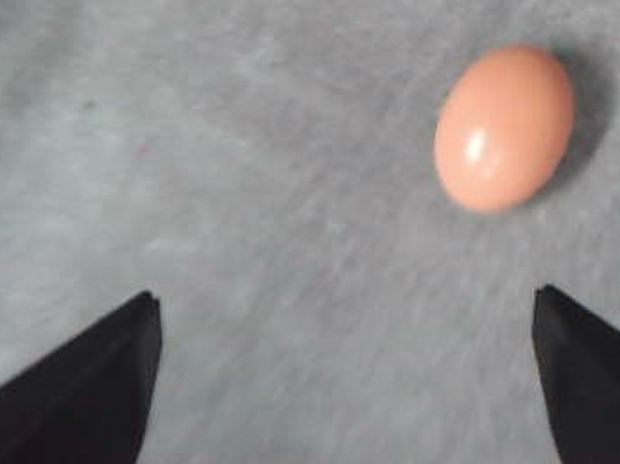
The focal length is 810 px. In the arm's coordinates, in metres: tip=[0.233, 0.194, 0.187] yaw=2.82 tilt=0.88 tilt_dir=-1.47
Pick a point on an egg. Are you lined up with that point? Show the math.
Egg: at (508, 110)
Going straight down, the gripper lands at: (571, 401)
Error right in the picture ~ -0.003 m
Error up in the picture ~ 0.087 m
Picture right, in the arm's axes = (cos(yaw), sin(yaw)) = (cos(2.82), sin(2.82)) = (-0.949, 0.316)
Picture up, in the arm's axes = (-sin(yaw), cos(yaw)) = (-0.316, -0.949)
Move = error right * picture right + error up * picture up = -0.003 * (-0.949, 0.316) + 0.087 * (-0.316, -0.949) = (-0.025, -0.084) m
Goal = tip + move = (0.233, 0.194) + (-0.025, -0.084) = (0.208, 0.110) m
Length of the move = sqrt((-0.025)**2 + (-0.084)**2) = 0.088 m
Lined up (within 0.02 m)? 0.088 >= 0.02, so no
